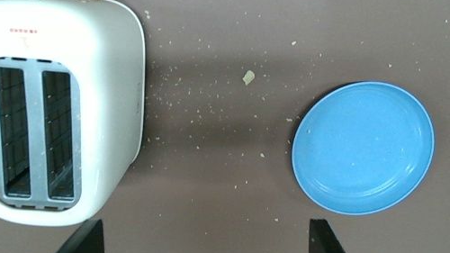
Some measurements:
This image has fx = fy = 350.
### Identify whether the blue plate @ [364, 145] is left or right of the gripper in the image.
right

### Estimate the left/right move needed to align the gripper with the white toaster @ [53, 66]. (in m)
left by 0.145 metres

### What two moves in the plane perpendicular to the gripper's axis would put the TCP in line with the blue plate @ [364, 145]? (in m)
right by 0.202 metres, down by 0.039 metres

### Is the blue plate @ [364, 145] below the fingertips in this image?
no

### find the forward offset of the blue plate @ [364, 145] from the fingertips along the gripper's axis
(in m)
0.331 metres

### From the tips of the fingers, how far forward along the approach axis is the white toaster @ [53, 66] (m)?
0.148 metres

